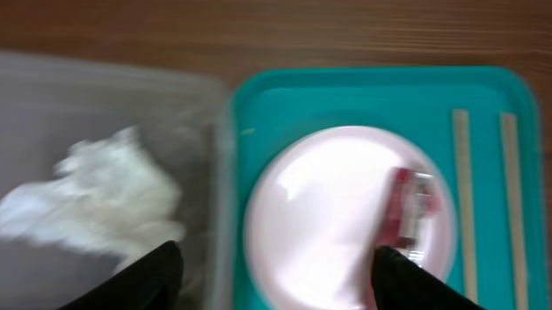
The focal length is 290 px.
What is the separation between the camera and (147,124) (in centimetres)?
24.4

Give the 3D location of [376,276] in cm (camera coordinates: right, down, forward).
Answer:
(3.2, 3.9, 9.1)

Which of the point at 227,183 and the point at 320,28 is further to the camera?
the point at 320,28

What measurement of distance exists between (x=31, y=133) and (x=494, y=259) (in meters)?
0.443

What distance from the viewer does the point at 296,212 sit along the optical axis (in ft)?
0.838

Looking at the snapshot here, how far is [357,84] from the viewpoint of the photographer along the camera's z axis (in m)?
0.266

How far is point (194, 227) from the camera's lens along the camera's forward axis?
248 millimetres

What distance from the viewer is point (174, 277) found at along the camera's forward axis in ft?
0.290

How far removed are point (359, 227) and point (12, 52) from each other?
332mm

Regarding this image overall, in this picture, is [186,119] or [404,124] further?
[404,124]

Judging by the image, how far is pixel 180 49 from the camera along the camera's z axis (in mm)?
253

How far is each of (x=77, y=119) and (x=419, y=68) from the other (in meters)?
0.304

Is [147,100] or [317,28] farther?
[317,28]

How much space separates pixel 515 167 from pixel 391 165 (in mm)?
138

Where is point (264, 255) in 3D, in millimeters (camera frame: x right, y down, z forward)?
(-10, 85, 241)

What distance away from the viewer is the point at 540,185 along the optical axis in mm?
294

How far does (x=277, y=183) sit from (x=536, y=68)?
0.989 feet

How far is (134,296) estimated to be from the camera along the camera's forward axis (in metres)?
0.064

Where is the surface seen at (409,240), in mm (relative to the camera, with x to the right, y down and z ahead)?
(126, 81, 267)

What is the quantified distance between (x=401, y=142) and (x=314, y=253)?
12.7 cm

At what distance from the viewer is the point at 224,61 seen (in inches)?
10.10
